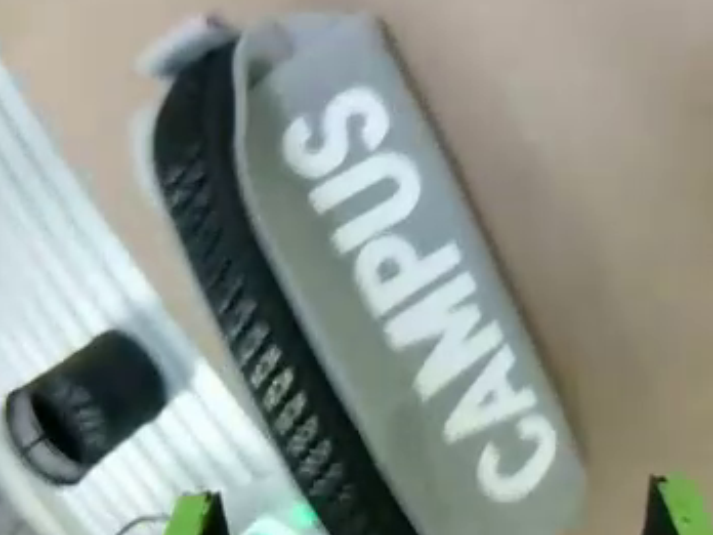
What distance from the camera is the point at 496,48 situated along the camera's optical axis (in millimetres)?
245

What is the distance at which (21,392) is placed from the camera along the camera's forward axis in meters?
0.50

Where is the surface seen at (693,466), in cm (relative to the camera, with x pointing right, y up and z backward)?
(13.0, -7.6, -26.0)

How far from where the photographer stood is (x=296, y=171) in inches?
9.26

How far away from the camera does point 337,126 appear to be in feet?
0.78

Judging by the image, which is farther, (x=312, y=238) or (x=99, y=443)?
(x=99, y=443)

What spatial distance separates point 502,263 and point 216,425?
331mm

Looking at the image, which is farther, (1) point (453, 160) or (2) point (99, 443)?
(2) point (99, 443)

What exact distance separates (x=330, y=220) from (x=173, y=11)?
124 mm

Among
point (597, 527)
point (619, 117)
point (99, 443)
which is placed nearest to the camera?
point (619, 117)

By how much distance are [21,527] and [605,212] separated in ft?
2.35

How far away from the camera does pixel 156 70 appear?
8.77 inches

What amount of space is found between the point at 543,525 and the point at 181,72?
19.6 centimetres

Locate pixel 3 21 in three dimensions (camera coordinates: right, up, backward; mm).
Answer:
(-175, 123, -329)

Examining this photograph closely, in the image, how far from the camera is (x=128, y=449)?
0.59 m

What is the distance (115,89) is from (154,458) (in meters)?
0.36

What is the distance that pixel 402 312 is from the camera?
24.7 centimetres

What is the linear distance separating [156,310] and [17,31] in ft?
0.83

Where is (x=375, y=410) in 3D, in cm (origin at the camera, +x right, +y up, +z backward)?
(0.6, -4.2, -21.8)

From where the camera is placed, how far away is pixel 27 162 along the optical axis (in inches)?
21.35

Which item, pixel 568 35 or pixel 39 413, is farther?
pixel 39 413

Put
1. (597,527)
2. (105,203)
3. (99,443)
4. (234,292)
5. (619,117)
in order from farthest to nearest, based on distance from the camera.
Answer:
(99,443)
(105,203)
(597,527)
(619,117)
(234,292)

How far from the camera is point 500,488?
9.73 inches
